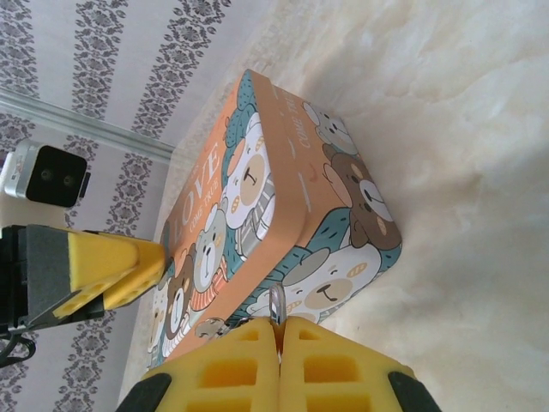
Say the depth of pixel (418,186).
6.4 inches.
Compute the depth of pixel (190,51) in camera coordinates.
23.2 inches.
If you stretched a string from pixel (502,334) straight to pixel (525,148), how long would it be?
2.7 inches.
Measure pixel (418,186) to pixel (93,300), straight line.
9.0 inches.
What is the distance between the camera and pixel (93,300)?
9.5 inches.
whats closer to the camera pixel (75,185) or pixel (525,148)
Pixel (525,148).
